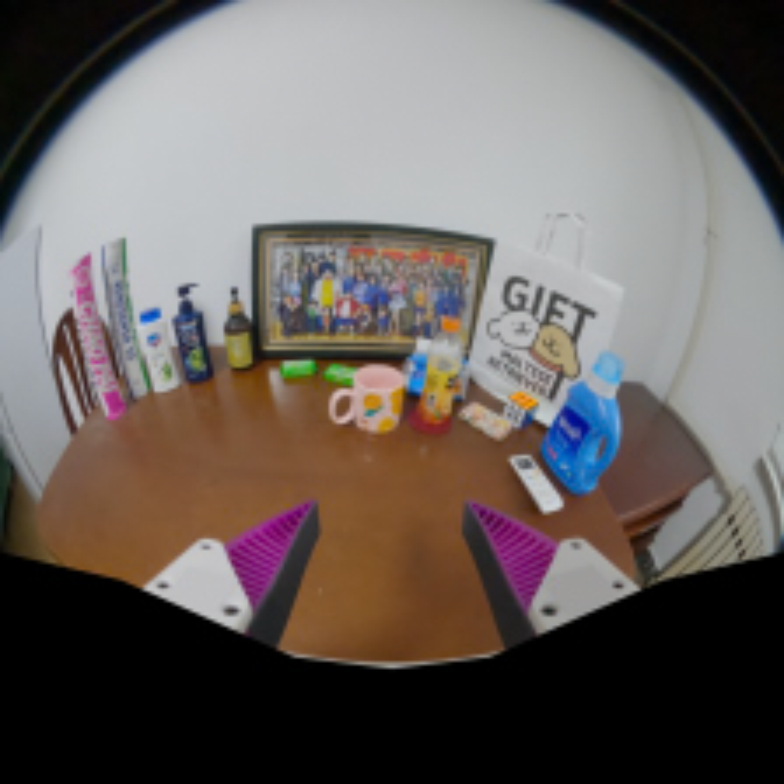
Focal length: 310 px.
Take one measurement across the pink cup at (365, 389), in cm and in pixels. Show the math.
Real size: about 11.7 cm
Endpoints: (365, 369), (365, 428)
Size in the image = 428 - 369 = 59 px
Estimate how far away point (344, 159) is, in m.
0.60
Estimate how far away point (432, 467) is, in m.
0.52
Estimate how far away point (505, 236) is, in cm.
73.9
